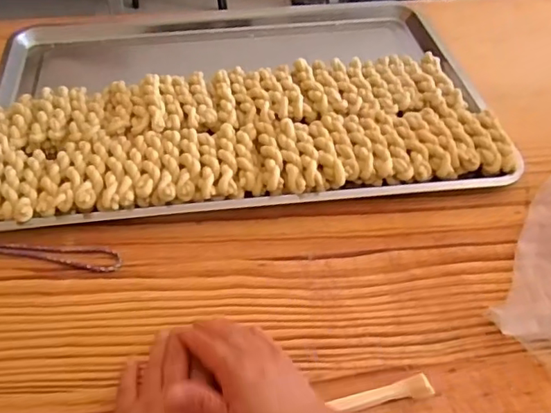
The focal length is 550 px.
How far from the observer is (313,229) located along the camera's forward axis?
53.2 centimetres

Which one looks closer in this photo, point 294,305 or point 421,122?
point 294,305

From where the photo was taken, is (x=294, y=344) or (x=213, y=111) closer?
(x=294, y=344)

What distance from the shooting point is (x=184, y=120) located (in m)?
0.594

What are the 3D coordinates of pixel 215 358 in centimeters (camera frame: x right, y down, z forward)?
(-4.3, 10.7, 38.4)

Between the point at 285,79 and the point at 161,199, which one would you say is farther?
the point at 285,79

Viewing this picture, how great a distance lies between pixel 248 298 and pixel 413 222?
183 mm

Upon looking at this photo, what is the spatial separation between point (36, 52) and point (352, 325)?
53.2 centimetres

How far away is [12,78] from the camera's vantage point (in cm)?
65.2

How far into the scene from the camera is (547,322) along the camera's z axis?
0.454m

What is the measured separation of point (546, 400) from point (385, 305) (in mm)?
136

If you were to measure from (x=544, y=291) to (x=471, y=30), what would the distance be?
523 millimetres

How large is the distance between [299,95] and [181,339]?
12.27 inches

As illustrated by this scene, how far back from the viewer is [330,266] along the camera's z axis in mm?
505

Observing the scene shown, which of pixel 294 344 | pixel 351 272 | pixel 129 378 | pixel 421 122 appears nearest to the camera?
pixel 129 378

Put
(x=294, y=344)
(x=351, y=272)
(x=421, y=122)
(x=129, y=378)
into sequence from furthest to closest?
(x=421, y=122), (x=351, y=272), (x=294, y=344), (x=129, y=378)

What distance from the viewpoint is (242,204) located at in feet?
1.783

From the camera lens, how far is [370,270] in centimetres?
50.4

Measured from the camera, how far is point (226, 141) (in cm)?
56.9

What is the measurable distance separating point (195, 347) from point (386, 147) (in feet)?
0.950

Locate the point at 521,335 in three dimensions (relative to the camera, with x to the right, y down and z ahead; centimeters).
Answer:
(19.4, 10.2, 45.1)

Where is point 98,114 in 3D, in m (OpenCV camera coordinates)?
(-0.193, -0.100, 0.588)

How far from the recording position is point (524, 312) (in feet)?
1.499
